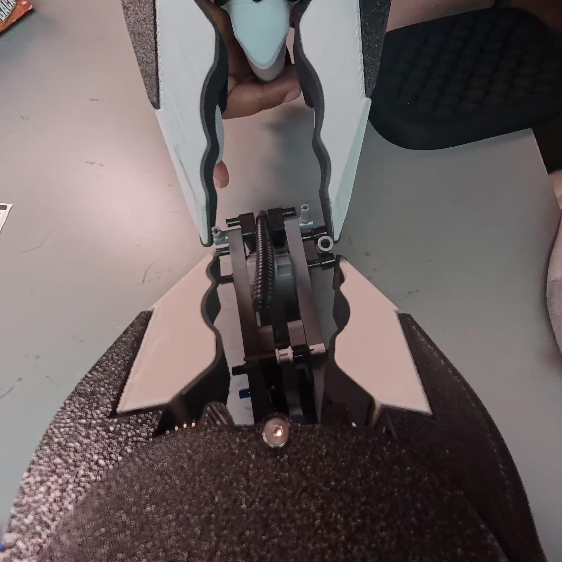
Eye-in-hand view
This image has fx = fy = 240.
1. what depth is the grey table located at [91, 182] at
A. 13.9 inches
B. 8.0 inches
B. 8.0 inches
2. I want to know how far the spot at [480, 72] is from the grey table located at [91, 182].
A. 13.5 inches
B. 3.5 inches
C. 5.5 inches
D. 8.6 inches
A. 13.5 inches
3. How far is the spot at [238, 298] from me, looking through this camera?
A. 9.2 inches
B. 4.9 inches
B. 4.9 inches
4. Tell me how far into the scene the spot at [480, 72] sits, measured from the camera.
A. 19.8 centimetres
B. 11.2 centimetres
A. 19.8 centimetres
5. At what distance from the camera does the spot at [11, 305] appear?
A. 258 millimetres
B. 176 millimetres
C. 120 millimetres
B. 176 millimetres
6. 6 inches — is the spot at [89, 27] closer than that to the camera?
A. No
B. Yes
A. No
